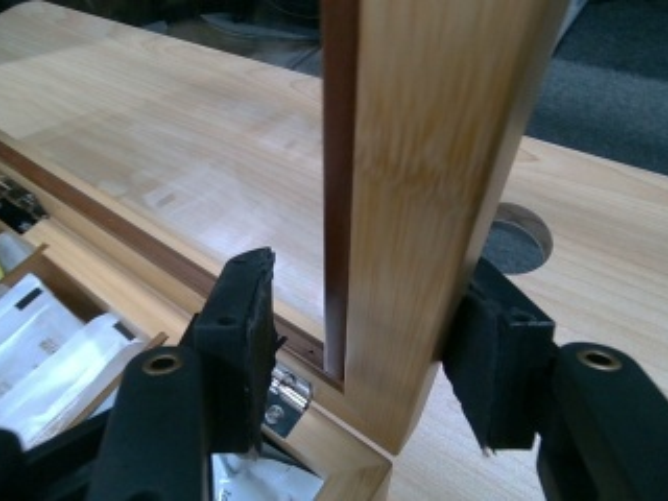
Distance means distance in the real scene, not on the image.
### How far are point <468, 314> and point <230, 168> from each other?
24.7cm

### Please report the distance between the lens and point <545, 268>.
23.6cm

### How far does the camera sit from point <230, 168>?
29.8cm

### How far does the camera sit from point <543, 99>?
133.2cm

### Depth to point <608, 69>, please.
139.0cm

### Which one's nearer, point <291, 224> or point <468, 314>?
point <468, 314>

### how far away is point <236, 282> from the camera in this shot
8.3cm

